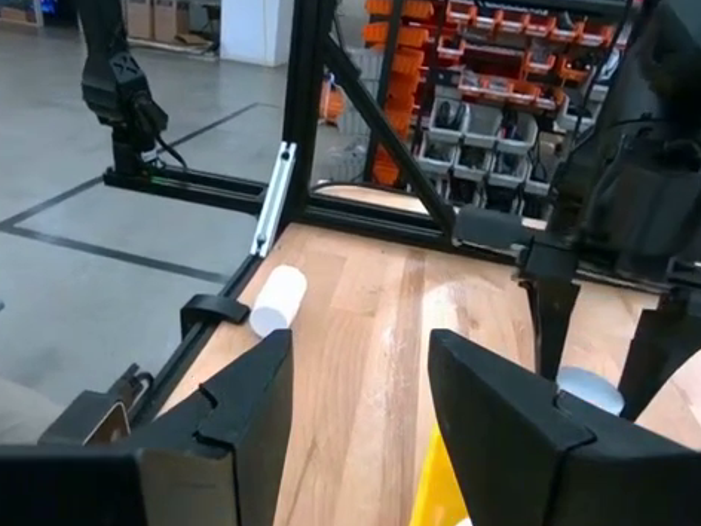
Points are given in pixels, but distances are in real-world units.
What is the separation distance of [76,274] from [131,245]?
31.5cm

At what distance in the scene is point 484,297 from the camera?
1.809 feet

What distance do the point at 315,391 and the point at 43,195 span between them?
8.861 ft

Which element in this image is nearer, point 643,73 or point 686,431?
point 643,73

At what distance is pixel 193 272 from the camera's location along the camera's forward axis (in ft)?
6.681

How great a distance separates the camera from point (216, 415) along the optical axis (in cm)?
6.4

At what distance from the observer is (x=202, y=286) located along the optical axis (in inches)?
76.86

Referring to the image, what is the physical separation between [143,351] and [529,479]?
5.532 ft

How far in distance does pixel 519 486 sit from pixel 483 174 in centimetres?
217.5

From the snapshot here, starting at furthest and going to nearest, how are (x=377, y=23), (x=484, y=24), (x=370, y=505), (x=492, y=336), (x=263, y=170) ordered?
(x=263, y=170)
(x=377, y=23)
(x=484, y=24)
(x=492, y=336)
(x=370, y=505)

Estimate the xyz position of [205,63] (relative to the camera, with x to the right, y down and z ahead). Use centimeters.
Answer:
(-175.4, -241.5, 568.2)

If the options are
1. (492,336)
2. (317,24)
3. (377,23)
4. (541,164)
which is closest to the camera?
(492,336)

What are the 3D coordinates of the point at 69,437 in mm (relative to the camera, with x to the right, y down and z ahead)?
(-153, 95, 248)

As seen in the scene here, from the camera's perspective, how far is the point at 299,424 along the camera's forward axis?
351mm

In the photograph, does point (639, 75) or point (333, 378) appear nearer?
point (639, 75)

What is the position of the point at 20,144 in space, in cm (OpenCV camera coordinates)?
(-224.0, -80.2, 307.2)

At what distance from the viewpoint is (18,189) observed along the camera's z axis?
8.225 feet

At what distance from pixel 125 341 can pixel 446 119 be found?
158.0 centimetres

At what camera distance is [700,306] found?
243mm

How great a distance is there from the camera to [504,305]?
54.5 cm

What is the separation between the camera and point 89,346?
1.542 meters

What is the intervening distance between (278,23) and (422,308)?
569.2 centimetres

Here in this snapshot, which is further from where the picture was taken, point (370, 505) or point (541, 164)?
point (541, 164)
